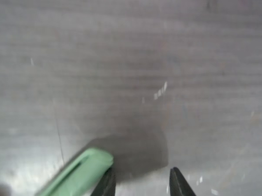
finger-to-pale green cap at pixel <77, 176> gap: 4.0cm
